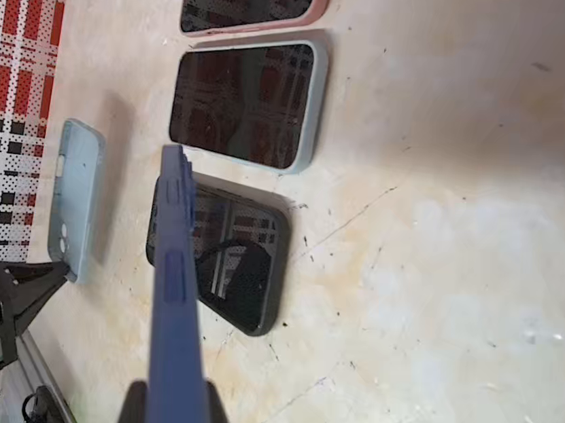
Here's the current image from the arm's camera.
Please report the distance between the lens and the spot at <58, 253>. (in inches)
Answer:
About 19.2 inches.
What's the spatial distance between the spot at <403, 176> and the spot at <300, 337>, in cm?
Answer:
About 10.3 centimeters.
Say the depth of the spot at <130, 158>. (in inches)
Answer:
About 16.9 inches.
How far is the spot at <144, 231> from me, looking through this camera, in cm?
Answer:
About 40.5 centimeters.
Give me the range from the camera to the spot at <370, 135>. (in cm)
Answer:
About 25.3 centimeters.
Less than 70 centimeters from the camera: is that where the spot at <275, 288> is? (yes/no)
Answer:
Yes.
